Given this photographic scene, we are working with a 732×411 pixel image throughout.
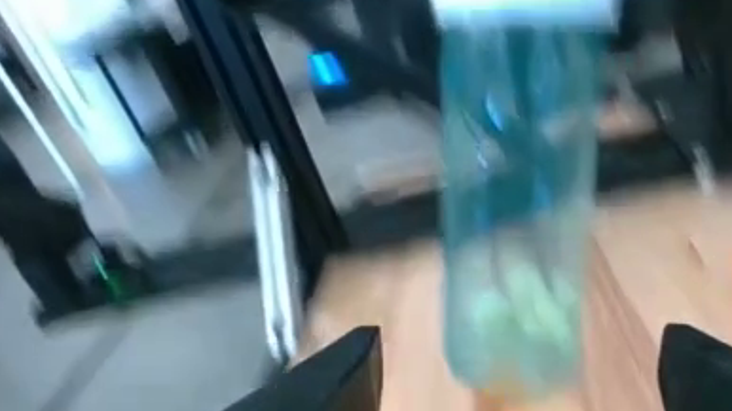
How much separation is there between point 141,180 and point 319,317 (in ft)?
11.97

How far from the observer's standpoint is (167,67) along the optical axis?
146.32 inches

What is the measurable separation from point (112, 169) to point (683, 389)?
429.6 cm

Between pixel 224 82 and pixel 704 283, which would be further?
pixel 224 82

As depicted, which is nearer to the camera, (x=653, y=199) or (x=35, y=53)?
(x=653, y=199)

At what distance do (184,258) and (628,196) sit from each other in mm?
396

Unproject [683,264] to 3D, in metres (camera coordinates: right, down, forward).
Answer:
(0.201, 0.037, 0.363)

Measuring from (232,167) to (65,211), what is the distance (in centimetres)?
301.6

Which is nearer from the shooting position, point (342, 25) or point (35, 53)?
point (342, 25)

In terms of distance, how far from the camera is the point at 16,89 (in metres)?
4.30

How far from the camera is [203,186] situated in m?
3.42

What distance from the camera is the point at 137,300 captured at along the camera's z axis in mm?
575

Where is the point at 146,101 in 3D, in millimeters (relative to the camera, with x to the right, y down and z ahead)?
(-1234, -592, 3832)

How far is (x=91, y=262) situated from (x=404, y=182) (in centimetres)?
29.2

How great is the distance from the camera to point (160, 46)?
3.67 meters

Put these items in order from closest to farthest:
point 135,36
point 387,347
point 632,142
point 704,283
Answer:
point 704,283
point 387,347
point 632,142
point 135,36

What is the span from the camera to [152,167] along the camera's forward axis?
404.1 cm

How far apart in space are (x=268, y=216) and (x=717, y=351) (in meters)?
0.41

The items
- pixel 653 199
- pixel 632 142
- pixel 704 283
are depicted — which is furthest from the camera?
pixel 632 142

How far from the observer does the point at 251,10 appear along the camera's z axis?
0.44m

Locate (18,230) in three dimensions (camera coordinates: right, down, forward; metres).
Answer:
(-0.283, 0.022, 0.558)

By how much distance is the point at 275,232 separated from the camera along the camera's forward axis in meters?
0.47

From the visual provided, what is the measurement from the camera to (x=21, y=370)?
242.9 centimetres
